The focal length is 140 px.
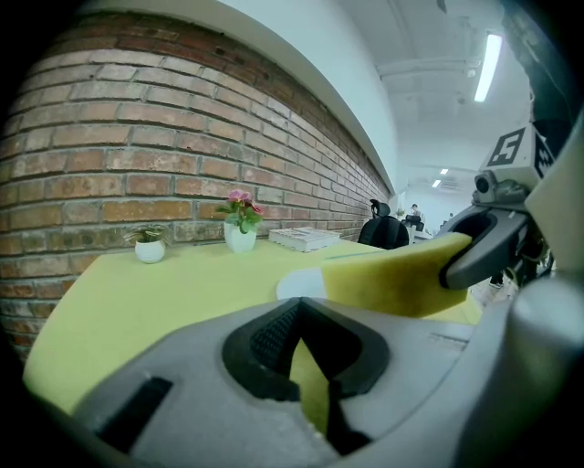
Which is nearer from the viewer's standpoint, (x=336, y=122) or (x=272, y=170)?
(x=272, y=170)

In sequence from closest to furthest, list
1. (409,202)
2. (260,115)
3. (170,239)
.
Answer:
(170,239), (260,115), (409,202)

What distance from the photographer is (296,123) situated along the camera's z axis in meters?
0.49

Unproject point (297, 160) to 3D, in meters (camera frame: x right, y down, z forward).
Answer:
(0.014, -0.304, 0.543)

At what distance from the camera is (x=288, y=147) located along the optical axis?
0.49 meters

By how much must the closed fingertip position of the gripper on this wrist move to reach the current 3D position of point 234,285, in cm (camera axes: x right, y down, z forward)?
(-10.0, 2.8, 8.2)

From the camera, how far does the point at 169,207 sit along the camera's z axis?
0.867 feet

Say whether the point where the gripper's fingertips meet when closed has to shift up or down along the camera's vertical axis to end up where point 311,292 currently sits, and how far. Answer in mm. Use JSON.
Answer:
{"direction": "down", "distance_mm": 36}

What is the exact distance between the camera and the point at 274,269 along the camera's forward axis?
0.27m

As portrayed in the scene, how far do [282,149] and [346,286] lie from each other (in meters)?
0.52

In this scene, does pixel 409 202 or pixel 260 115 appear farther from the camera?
pixel 409 202

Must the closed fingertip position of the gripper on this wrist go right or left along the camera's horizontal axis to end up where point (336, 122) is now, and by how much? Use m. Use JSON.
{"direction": "right", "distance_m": 0.248}

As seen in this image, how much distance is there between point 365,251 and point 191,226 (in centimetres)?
53.7

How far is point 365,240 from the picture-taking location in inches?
30.64

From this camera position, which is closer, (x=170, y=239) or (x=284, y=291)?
(x=284, y=291)

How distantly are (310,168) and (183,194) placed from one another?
522 mm

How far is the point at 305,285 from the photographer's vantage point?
0.679 feet

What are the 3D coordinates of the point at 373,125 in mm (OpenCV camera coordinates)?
(619, -835, 830)

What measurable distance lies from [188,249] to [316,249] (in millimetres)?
354

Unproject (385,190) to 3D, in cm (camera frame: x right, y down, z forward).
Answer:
(155.1, -71.1, 205.1)

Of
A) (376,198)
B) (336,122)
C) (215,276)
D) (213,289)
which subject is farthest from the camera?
(376,198)

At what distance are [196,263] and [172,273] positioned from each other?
5.5cm

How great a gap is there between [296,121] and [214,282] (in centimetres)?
63.7

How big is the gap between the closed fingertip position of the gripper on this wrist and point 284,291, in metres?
0.08

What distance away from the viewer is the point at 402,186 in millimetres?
2492

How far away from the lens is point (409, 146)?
2085mm

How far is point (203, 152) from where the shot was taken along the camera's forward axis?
29.3 cm
